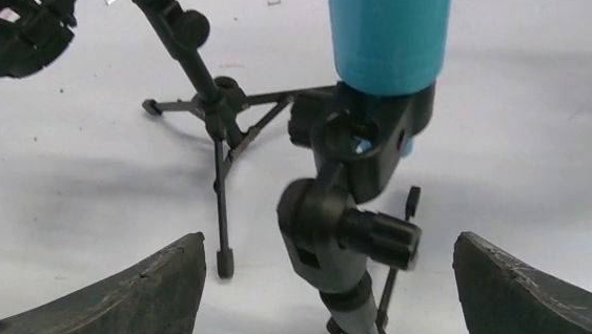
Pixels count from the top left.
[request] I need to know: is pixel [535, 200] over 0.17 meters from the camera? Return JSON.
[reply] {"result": true}
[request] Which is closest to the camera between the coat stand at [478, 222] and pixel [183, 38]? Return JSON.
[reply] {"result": null}
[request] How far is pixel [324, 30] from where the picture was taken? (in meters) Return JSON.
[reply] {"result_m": 0.46}
